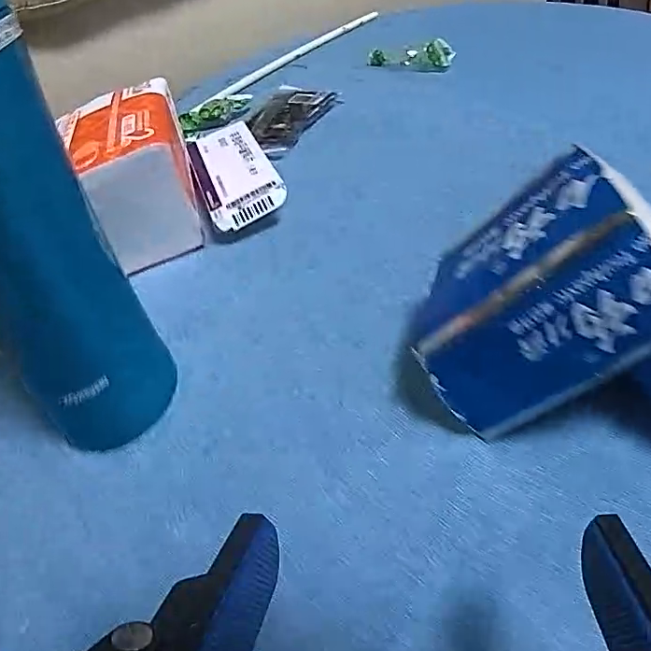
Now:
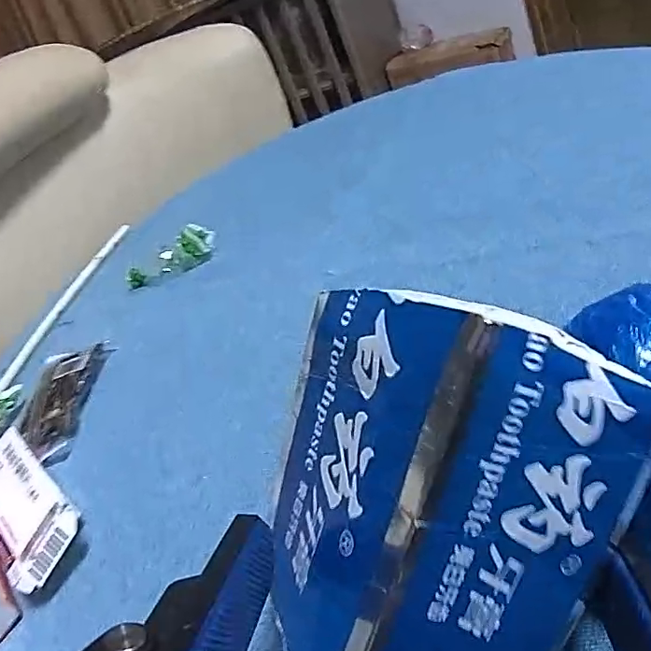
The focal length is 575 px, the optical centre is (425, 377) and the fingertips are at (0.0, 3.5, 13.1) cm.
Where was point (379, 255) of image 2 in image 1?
[580, 132]
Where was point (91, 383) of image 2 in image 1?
[318, 117]
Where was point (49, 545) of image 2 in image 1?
[256, 206]
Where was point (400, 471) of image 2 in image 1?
[547, 251]
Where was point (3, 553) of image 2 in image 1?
[210, 199]
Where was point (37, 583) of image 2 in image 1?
[234, 226]
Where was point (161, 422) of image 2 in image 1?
[367, 165]
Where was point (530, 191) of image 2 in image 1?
out of view
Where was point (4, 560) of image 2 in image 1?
[209, 204]
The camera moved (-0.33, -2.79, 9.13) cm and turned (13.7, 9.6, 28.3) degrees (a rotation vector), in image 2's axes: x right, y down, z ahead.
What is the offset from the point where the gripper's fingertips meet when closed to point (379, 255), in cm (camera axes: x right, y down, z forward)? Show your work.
In image 1: (580, 132)
Lens distortion: too large to triangulate
Depth ≈ 31.2 cm
Right of the camera ≈ -2.5 cm
Down from the camera ≈ -6.8 cm
From the fingertips = (right, down, depth) − fingertips = (-2.5, -6.8, 31.2) − (0.0, 3.5, 13.1) = (-2.5, -10.3, 18.1) cm
Between the fingers? no
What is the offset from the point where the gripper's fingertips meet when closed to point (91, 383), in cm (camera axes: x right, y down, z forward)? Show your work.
In image 1: (318, 117)
Lens distortion: too large to triangulate
Depth ≈ 30.3 cm
Right of the camera ≈ -20.0 cm
Down from the camera ≈ 0.3 cm
From the fingertips = (right, down, depth) − fingertips = (-20.0, 0.3, 30.3) − (0.0, 3.5, 13.1) = (-20.0, -3.2, 17.2) cm
Between the fingers? no
